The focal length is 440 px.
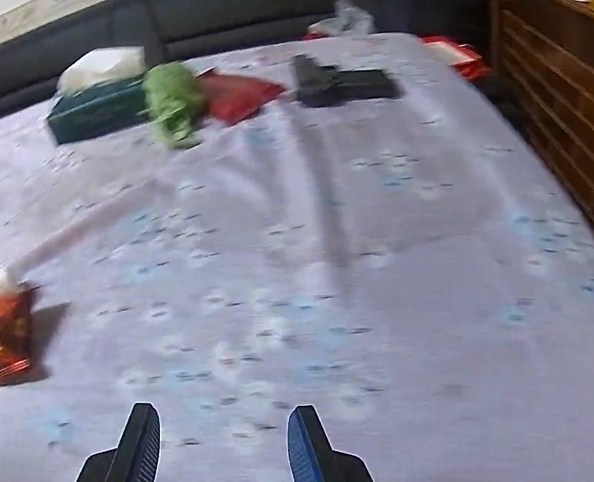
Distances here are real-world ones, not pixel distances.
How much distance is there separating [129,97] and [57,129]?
106mm

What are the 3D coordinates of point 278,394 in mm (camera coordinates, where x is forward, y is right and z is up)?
(214, -8, -77)

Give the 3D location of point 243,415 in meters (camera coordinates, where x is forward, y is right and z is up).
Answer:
(0.207, -0.026, -0.087)

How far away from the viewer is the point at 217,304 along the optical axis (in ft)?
0.878

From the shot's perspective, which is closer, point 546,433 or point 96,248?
point 546,433

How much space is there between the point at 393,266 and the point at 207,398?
13.9 cm

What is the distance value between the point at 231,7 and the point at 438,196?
1.329m

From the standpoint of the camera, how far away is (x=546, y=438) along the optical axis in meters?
0.174

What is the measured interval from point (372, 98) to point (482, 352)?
34.2 cm

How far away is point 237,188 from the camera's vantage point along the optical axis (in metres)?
0.364

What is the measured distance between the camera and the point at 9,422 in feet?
0.683

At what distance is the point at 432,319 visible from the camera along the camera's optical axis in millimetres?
239

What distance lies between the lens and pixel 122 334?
0.842ft

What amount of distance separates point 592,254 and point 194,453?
0.282m

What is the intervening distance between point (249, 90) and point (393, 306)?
1.117 feet

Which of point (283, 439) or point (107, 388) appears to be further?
point (107, 388)

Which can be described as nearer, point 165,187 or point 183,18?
point 165,187

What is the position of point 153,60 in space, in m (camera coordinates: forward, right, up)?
(1.427, -0.479, 0.658)

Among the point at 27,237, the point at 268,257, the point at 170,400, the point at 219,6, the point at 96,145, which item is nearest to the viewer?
the point at 170,400

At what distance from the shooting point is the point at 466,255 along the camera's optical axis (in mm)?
274

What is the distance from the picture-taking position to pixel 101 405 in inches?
8.52

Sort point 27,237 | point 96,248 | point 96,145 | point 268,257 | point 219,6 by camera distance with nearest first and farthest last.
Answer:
point 268,257, point 96,248, point 27,237, point 96,145, point 219,6

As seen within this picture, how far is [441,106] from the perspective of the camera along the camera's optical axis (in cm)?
44.1
